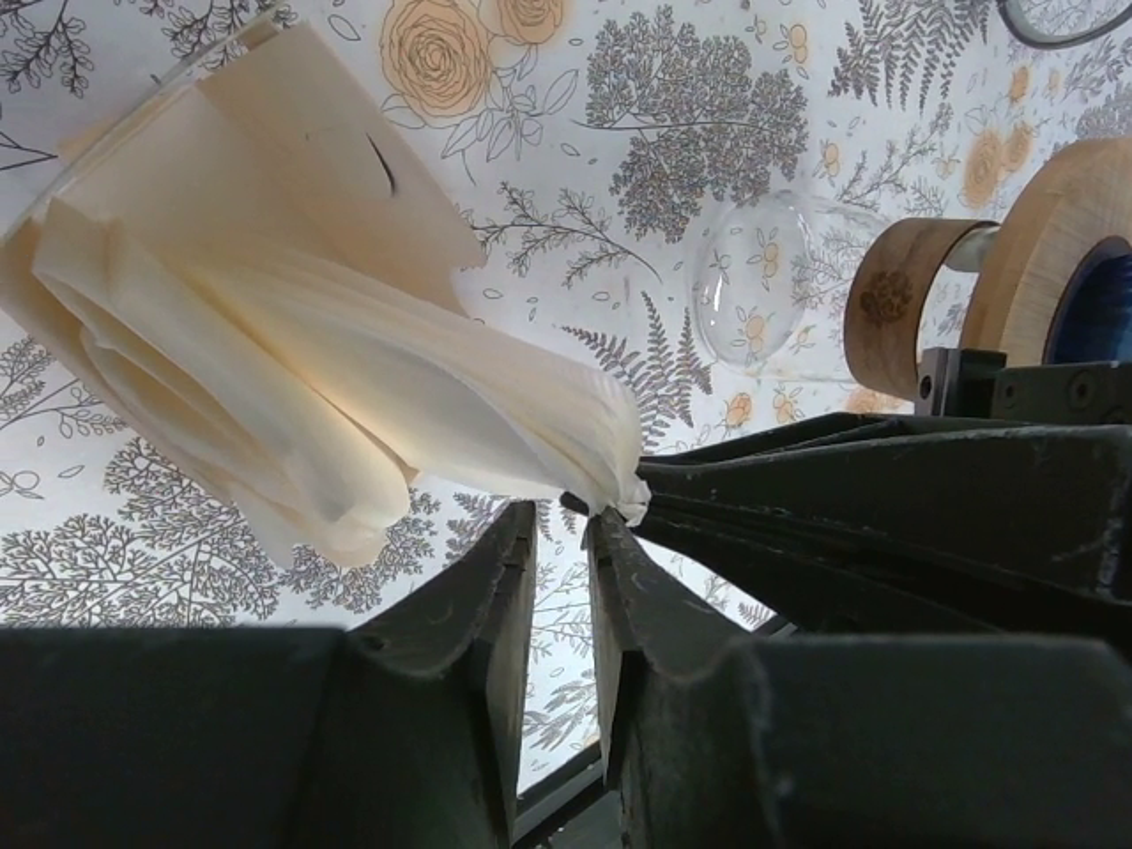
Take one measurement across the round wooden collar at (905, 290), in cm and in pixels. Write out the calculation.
Real span ≈ 6.6 cm
Edges: (863, 385), (937, 220)
Apparent span = sqrt((937 - 863)^2 + (385 - 220)^2) = 181 px
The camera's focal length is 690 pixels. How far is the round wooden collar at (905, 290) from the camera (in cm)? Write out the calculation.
Depth = focal length * real span / apparent span = 690 * 6.6 / 181 = 25.2 cm
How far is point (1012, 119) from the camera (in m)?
0.431
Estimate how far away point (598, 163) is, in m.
0.272
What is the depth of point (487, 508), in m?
0.289
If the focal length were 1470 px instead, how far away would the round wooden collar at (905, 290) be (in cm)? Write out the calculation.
Depth = focal length * real span / apparent span = 1470 * 6.6 / 181 = 53.6 cm
